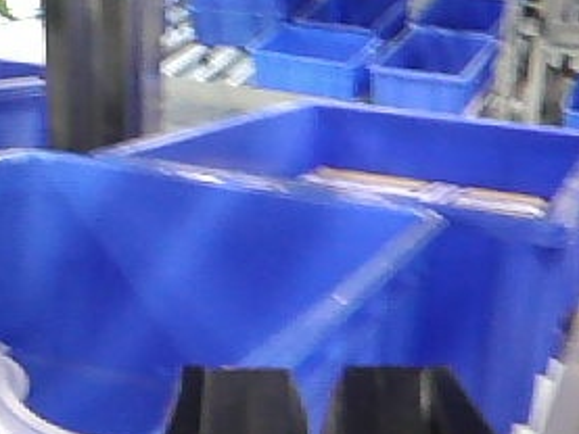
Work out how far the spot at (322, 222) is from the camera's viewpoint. 0.699 meters
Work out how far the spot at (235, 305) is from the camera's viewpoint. 0.721 meters
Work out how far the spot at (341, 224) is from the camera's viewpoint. 0.688 meters
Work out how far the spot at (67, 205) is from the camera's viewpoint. 0.758 meters
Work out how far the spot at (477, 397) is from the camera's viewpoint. 0.766 meters
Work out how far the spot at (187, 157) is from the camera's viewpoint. 0.895 meters
